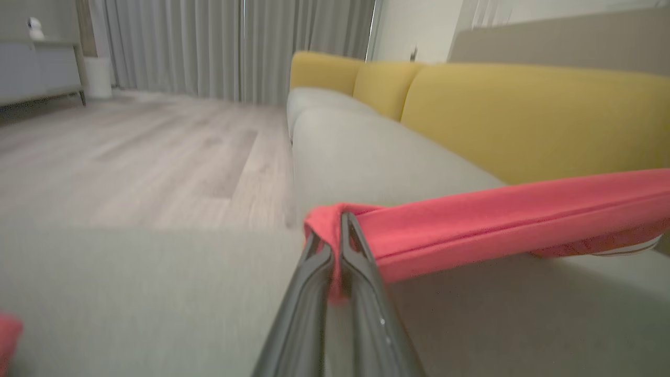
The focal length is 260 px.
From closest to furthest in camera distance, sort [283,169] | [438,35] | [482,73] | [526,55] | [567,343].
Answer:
1. [567,343]
2. [482,73]
3. [526,55]
4. [283,169]
5. [438,35]

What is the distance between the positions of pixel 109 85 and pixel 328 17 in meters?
2.378

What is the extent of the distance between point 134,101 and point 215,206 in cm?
222.4

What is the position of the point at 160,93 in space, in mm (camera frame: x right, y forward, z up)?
(-2001, 2862, 1214)

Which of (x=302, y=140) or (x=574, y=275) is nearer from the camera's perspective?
(x=574, y=275)

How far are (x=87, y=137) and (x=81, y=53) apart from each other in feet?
3.554

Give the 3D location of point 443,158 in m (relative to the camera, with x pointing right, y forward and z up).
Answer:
(0.339, 0.801, 0.129)

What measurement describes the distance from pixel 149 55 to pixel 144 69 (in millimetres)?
170

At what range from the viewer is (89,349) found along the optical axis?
0.523 feet

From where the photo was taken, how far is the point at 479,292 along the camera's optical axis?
10.04 inches

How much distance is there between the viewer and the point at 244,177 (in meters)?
1.283

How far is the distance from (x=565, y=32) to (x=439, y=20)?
0.996 metres

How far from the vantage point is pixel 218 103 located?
9.323 feet

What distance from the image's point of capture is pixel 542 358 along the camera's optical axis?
195 mm

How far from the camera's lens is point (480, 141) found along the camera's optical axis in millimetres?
888

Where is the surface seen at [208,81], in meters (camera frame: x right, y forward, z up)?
(-1.529, 3.021, 1.415)

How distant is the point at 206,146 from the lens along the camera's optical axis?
1588mm

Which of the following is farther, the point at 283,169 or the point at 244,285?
the point at 283,169

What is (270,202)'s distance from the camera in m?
1.109

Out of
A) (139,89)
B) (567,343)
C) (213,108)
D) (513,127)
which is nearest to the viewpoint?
(567,343)

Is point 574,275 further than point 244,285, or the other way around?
point 574,275

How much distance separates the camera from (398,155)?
74.5 cm

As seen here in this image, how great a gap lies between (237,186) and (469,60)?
4.638ft
